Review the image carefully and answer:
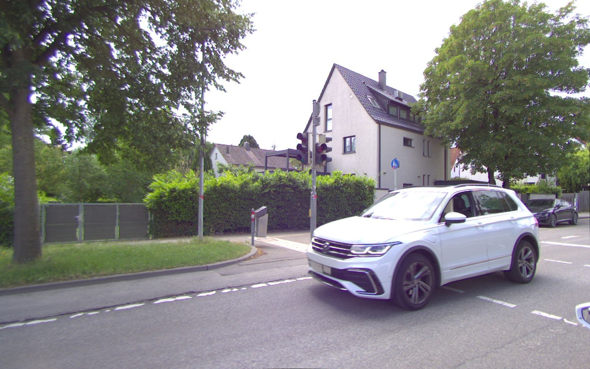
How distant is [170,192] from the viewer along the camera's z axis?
1319cm

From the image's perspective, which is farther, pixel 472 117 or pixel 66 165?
pixel 66 165

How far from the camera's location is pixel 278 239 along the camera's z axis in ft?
32.5

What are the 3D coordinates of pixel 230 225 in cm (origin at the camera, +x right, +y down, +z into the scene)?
(-306, 171, 1384)

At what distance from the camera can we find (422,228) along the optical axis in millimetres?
4280

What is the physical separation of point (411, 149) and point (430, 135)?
3.22 m

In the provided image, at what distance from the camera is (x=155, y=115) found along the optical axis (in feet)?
28.1

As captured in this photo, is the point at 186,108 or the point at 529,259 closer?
the point at 529,259

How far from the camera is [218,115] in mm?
8657

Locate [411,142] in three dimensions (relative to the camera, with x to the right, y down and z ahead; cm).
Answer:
(905, -333, 2387)

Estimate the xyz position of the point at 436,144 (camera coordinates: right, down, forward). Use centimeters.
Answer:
(1225, -352, 2660)

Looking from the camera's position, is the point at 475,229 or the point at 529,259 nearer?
the point at 475,229

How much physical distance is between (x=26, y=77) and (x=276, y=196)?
9909mm

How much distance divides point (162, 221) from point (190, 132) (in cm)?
690

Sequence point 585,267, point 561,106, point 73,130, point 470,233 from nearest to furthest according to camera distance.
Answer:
point 470,233 → point 585,267 → point 73,130 → point 561,106

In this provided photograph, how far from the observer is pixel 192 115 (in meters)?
8.32

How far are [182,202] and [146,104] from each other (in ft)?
23.5

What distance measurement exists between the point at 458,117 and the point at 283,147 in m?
11.7

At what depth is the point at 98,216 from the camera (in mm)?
12414

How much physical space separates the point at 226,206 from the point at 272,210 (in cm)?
207

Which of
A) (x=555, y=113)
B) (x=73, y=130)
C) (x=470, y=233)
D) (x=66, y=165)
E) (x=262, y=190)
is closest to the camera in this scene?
(x=470, y=233)

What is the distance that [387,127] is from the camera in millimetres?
21617

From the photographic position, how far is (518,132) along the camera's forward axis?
60.0 ft
